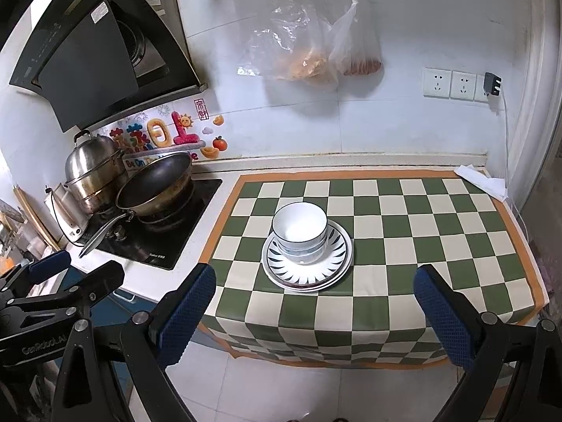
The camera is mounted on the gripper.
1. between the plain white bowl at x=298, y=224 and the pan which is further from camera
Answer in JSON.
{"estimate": "pan"}
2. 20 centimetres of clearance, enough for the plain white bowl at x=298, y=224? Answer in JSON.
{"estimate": true}
